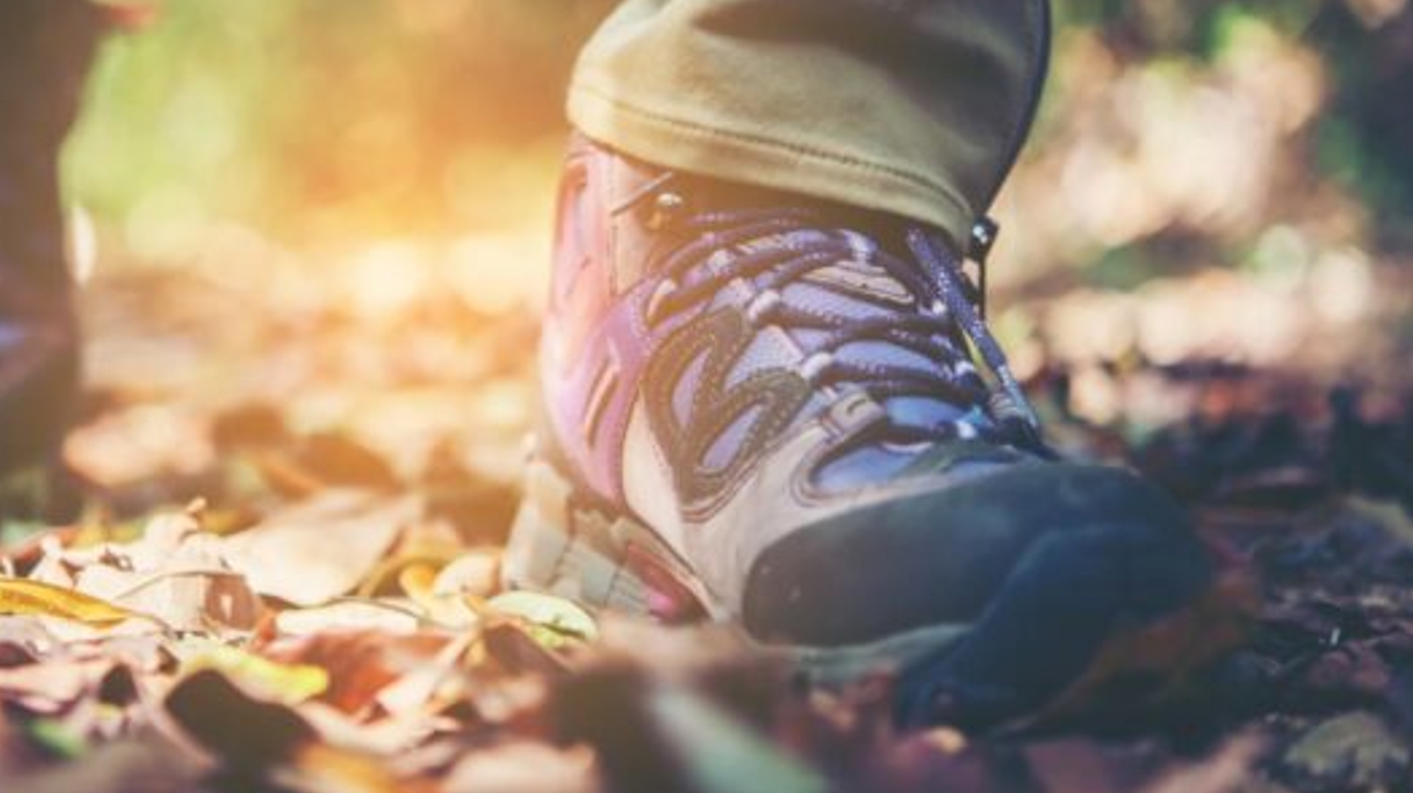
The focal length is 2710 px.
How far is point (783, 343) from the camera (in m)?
0.767
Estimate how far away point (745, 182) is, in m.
0.801
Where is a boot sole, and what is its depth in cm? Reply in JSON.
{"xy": [915, 654], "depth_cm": 69.2}
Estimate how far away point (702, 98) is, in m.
0.805
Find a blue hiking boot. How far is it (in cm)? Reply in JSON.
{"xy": [823, 454], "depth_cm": 73.8}
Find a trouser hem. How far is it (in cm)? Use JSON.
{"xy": [767, 160], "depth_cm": 79.5}
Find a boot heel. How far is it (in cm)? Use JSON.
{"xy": [594, 554], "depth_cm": 83.1}
